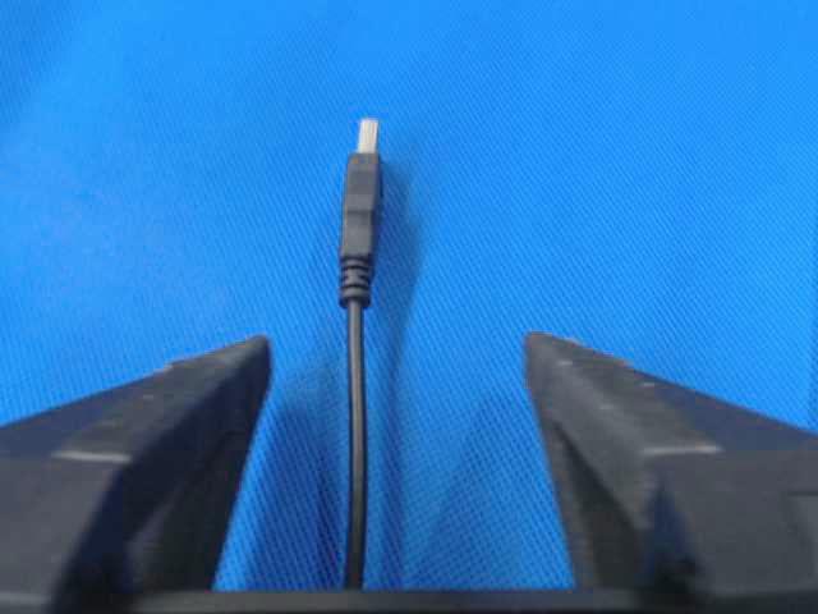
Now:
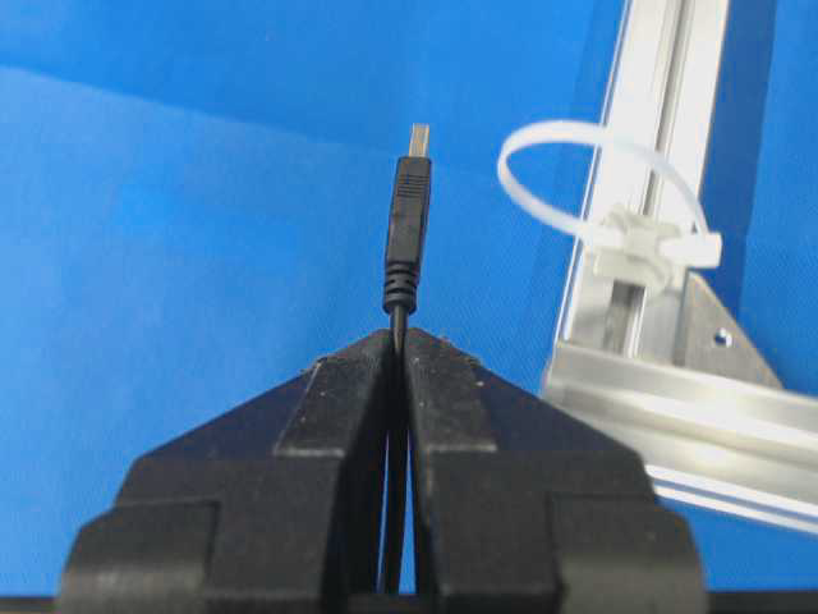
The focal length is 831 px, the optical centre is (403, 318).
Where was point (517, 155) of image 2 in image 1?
out of view
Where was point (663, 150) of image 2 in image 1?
out of view
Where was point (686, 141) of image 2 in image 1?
out of view
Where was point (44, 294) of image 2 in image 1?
out of view
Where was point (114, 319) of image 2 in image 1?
out of view
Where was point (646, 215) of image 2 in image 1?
out of view
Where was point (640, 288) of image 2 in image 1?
out of view
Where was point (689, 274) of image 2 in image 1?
out of view
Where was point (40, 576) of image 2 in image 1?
out of view
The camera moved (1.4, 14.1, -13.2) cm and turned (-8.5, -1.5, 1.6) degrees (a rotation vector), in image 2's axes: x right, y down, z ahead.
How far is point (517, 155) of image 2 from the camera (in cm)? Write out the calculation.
Match in image 1: out of view, so can't triangulate
Estimated depth ~ 26.8 cm
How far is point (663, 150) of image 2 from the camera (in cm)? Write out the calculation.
Match in image 1: out of view, so can't triangulate
Estimated depth ~ 23.7 cm
